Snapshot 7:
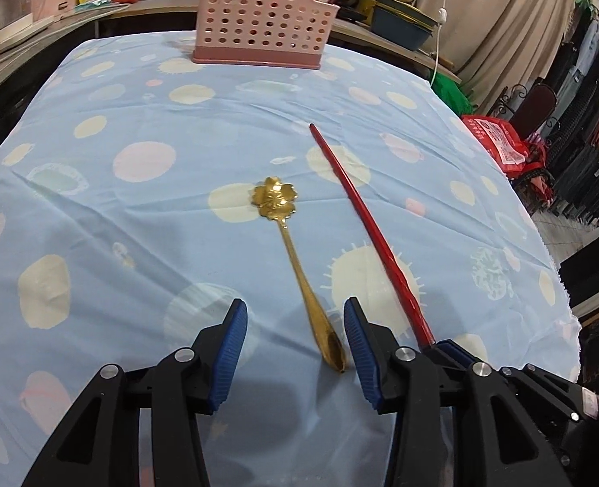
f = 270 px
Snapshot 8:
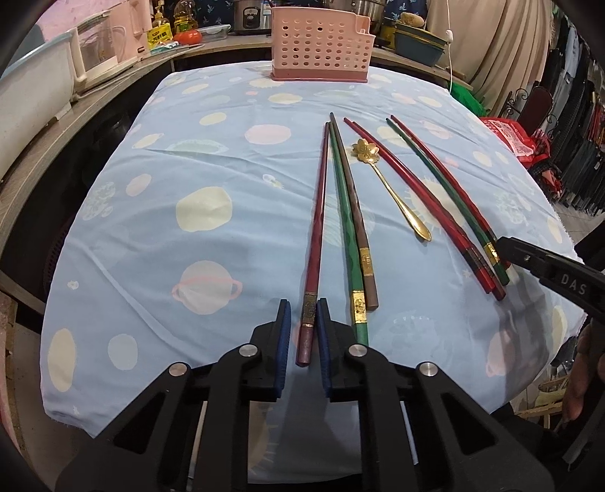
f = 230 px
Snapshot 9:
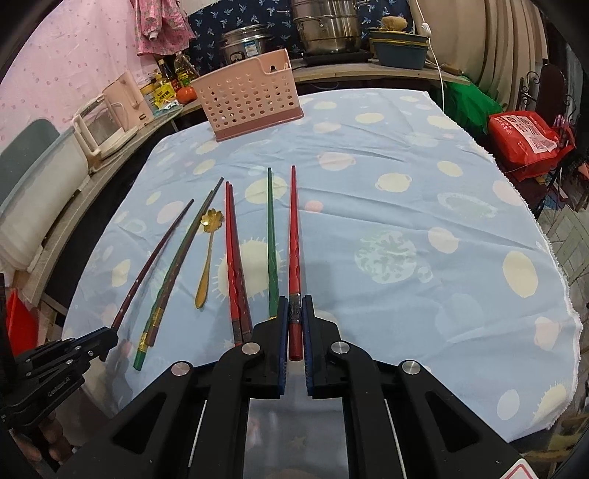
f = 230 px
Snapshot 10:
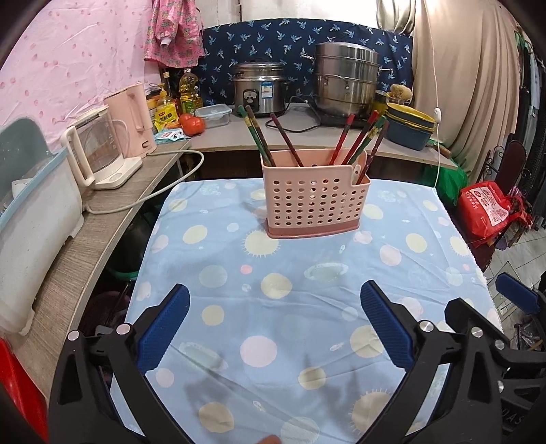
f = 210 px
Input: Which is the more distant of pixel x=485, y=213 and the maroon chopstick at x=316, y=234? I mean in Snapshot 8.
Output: Pixel x=485, y=213
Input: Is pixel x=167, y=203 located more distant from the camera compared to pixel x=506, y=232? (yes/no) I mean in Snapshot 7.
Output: No
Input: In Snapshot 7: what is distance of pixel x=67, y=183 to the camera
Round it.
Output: 0.13 meters
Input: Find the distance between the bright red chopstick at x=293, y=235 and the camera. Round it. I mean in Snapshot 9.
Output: 0.19 meters
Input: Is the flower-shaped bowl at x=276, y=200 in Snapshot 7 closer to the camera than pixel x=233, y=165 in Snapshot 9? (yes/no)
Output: Yes
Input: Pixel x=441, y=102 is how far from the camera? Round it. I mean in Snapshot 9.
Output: 0.63 meters
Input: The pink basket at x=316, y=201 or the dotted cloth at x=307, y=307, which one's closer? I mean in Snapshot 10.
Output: The dotted cloth
